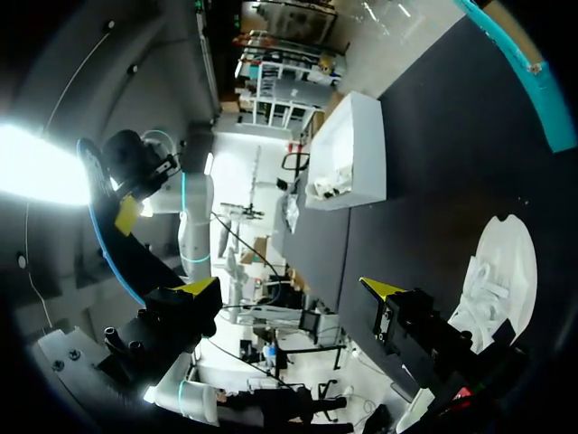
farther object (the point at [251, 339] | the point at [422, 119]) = the point at [251, 339]
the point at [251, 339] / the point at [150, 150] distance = 561cm
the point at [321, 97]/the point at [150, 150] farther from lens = the point at [321, 97]
